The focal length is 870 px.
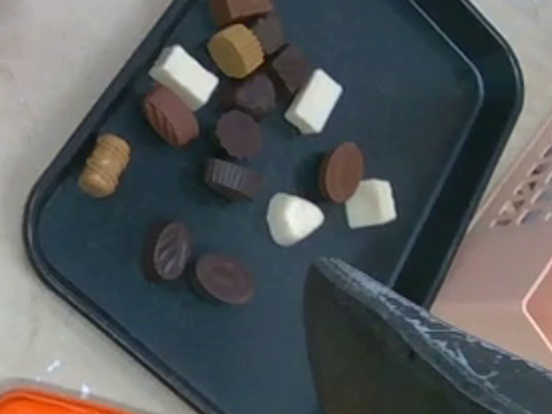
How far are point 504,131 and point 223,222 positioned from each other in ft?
0.74

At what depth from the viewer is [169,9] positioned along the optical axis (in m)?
0.47

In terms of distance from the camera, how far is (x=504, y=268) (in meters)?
0.55

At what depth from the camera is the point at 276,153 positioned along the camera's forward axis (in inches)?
21.05

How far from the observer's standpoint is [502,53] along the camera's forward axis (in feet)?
2.10

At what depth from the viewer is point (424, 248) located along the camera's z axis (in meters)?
0.58

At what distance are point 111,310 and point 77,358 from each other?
1.23 inches

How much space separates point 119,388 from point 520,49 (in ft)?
1.34

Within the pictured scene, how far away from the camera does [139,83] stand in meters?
0.48

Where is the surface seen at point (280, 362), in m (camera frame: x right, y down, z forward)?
(-0.001, 0.089, 0.516)

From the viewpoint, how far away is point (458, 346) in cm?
11.3

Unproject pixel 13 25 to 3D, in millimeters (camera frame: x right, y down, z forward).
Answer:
(-141, -97, 441)

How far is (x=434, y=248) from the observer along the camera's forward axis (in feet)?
1.91

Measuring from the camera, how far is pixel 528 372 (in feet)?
0.35

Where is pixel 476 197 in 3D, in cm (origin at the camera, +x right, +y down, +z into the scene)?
(12.5, -0.7, 59.9)

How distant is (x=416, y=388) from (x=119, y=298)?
36.8 centimetres
